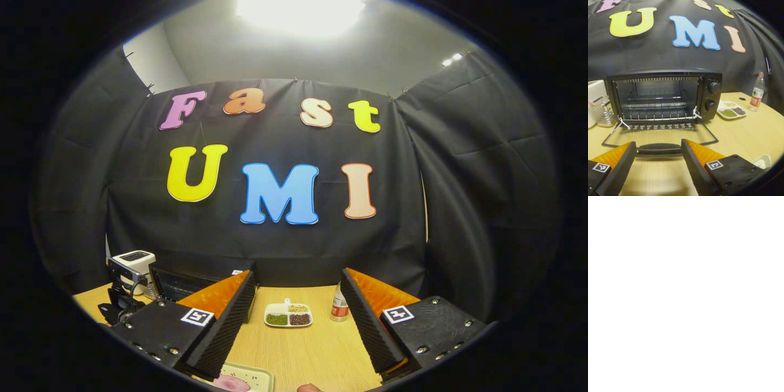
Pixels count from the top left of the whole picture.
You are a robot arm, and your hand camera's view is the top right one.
- If you measured straight from the point at (647, 51) to the divided dish @ (731, 112) with a ruler, what would you get?
- About 58.5 cm
- what depth is the divided dish @ (731, 112) at
- About 43.0 cm
- Camera-to-point at (592, 55) range?
- About 34.9 cm
- What's the z-distance of the point at (657, 150) from the camera?
- About 18.9 cm
- How far is the point at (617, 31) from me, looking through this camera?
- About 35.7 cm
- What's the additional depth of the point at (624, 52) compared with the point at (604, 111)?
- About 17.9 cm
